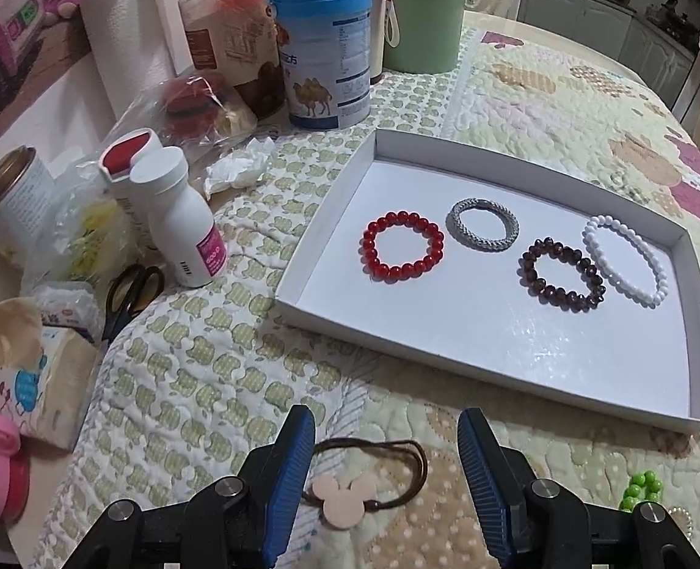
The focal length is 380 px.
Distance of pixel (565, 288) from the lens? 26.6 centimetres
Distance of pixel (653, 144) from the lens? 41.2 centimetres
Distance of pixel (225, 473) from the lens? 20.7 centimetres
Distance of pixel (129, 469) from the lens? 20.8 centimetres
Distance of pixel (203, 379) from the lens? 24.2 centimetres
